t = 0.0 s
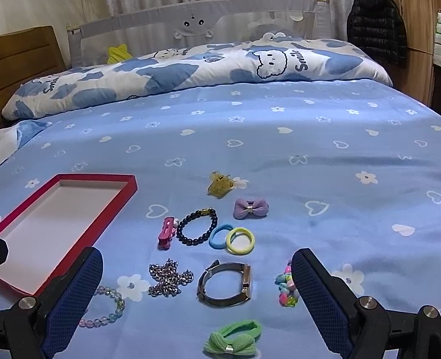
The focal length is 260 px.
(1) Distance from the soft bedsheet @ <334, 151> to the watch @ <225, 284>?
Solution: 0.381 metres
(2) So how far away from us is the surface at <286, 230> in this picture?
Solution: 0.330 metres
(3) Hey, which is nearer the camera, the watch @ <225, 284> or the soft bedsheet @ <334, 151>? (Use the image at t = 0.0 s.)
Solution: the watch
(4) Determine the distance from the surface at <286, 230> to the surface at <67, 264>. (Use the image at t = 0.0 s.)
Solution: 0.291 metres
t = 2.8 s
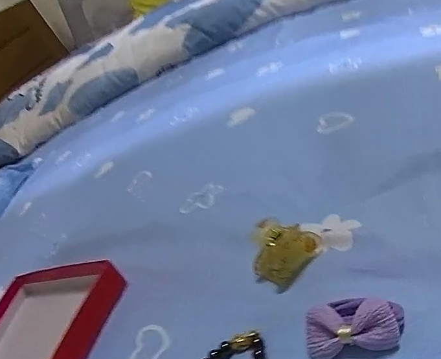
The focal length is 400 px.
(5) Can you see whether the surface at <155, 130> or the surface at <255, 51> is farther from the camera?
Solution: the surface at <255, 51>
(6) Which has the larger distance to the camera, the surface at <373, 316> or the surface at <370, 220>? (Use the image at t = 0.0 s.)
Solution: the surface at <370, 220>
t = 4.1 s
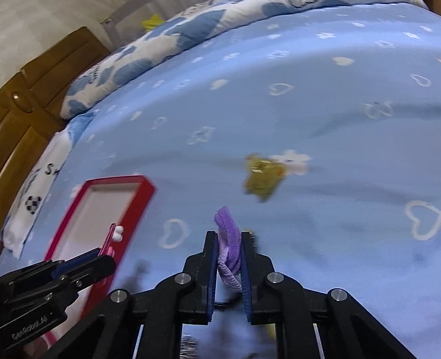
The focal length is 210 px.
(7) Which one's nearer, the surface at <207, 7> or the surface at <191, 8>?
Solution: the surface at <207, 7>
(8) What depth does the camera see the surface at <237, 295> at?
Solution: 0.151 metres
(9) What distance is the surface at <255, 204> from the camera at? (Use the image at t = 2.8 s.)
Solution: 0.323 metres
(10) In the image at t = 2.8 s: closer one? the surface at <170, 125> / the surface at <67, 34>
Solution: the surface at <170, 125>
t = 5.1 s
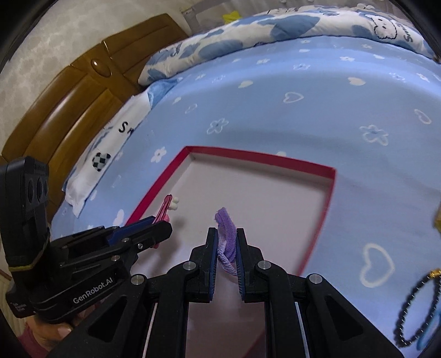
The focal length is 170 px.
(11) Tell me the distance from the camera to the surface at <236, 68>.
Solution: 0.429 metres
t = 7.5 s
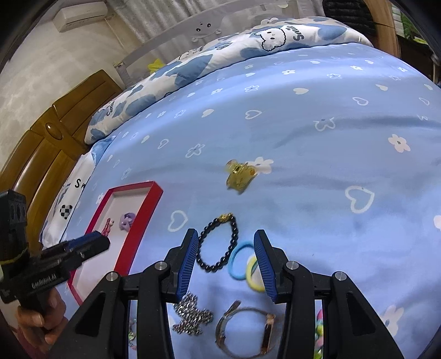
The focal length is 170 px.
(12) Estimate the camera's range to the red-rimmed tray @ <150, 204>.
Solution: 0.278 metres
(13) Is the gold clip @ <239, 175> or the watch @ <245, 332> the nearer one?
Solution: the watch
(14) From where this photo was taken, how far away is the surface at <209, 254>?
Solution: 0.192 metres
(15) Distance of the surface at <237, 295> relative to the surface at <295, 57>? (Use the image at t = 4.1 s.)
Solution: 0.408 metres
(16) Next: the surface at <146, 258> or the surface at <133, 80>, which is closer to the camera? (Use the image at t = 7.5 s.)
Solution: the surface at <146, 258>
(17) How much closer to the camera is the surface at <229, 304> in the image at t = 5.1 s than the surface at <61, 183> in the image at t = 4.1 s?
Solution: 0.412 metres
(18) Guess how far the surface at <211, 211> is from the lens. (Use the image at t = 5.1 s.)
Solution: 0.194 metres
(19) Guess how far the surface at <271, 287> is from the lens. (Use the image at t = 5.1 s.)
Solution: 0.062 metres
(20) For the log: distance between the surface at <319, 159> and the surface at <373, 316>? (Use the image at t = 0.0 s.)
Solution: 0.453 metres
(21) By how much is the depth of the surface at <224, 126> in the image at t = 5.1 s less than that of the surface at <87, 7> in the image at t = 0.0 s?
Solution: 1.543 metres
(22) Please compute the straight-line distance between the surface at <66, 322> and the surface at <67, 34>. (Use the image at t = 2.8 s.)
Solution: 1.756 metres
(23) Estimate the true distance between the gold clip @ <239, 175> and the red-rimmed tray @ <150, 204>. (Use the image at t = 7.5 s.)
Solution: 0.165 metres
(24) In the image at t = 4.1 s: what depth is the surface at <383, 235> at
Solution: 0.125 metres
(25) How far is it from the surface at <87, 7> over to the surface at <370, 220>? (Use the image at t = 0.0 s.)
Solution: 2.735 metres
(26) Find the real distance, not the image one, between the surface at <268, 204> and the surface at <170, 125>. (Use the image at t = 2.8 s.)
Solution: 0.331 metres
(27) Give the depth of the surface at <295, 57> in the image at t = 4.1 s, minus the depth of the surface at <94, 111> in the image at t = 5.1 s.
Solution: -0.329 metres
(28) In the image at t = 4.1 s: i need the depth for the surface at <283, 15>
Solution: 0.599 metres
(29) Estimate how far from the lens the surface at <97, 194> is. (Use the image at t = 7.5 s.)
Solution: 0.467 metres
